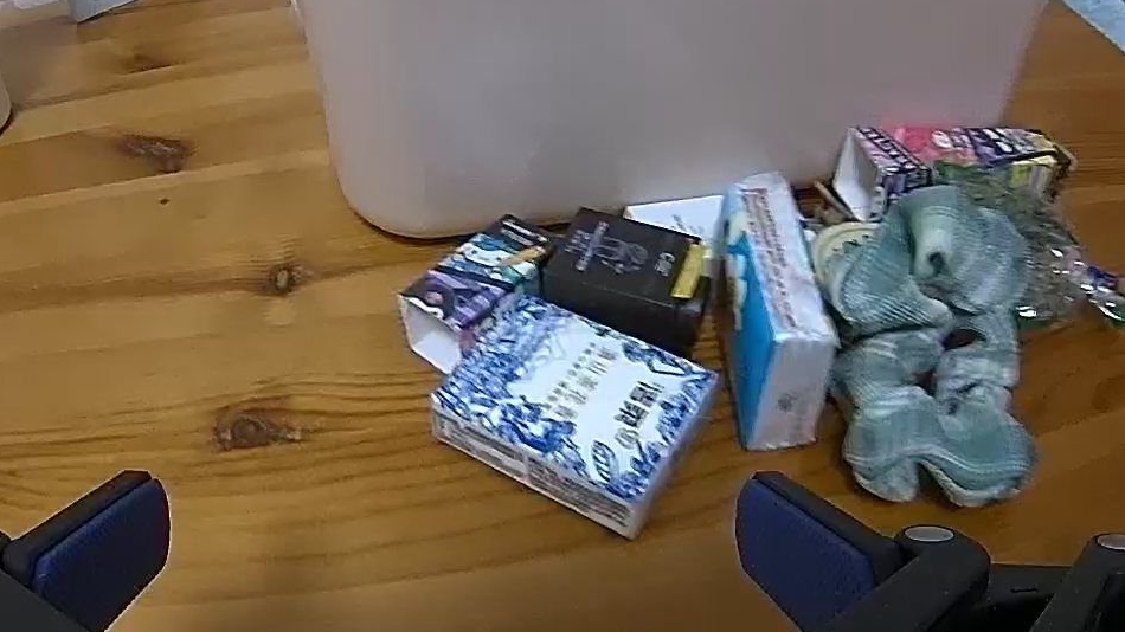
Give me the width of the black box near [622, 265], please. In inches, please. Maybe 1.9 in.
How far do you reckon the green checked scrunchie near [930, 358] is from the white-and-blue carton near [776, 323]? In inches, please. That's roughly 2.1 in.
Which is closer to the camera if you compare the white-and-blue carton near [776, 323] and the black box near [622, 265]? I'd say the white-and-blue carton.
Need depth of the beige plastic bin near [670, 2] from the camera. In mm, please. Depth: 241 mm.
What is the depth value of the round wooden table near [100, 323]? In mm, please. The camera is 293 mm from the round wooden table near [100, 323].
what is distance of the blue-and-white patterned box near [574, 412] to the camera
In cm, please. Close to 22.6 cm.
